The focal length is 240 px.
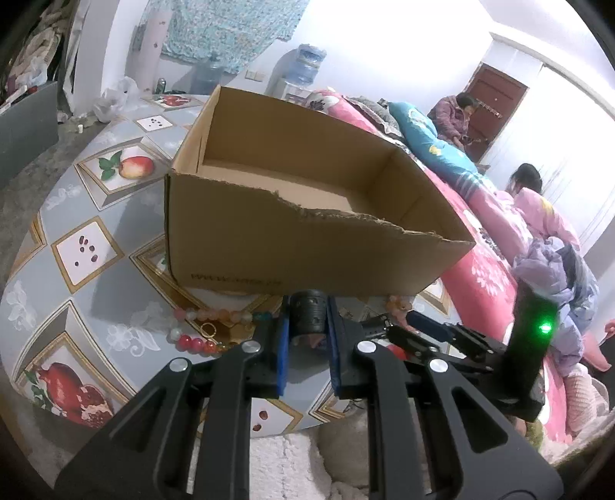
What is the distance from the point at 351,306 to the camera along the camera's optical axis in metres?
0.243

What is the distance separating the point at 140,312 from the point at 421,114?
112.7 centimetres

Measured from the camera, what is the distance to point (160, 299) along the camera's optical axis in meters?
0.164

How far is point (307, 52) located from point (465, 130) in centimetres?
155.7

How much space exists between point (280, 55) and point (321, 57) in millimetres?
384

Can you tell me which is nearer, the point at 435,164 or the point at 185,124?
the point at 185,124

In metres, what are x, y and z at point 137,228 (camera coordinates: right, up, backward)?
(-0.173, 0.017, -0.192)

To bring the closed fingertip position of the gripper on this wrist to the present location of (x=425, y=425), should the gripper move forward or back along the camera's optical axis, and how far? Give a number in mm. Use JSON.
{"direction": "back", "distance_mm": 82}

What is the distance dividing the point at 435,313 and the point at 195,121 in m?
0.359

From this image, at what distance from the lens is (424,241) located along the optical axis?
0.596ft

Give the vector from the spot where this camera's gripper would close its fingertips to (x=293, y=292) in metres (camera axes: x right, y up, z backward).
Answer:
(-0.014, -0.009, -0.083)

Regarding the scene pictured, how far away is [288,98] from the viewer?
1.785 meters

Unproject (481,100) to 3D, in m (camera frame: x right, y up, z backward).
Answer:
(2.280, 1.909, -2.043)

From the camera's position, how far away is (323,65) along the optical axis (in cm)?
171.8

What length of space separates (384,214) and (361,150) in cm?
11.0

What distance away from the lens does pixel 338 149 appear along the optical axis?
351mm

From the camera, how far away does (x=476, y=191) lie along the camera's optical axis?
2.091ft

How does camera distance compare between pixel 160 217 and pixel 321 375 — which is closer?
pixel 321 375

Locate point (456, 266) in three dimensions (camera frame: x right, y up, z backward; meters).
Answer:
(0.287, -0.042, -0.392)

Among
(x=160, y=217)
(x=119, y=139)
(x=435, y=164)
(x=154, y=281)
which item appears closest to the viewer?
(x=154, y=281)

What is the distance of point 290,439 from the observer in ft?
0.458

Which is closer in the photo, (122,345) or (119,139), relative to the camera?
(122,345)

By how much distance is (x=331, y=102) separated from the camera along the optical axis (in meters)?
0.815

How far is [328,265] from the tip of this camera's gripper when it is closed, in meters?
0.059

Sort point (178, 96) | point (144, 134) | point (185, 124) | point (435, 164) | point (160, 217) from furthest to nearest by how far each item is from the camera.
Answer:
point (435, 164) → point (178, 96) → point (185, 124) → point (144, 134) → point (160, 217)

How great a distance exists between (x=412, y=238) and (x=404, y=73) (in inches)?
108.54

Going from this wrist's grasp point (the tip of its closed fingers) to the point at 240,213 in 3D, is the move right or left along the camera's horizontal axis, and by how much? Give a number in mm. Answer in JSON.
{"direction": "left", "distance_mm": 38}
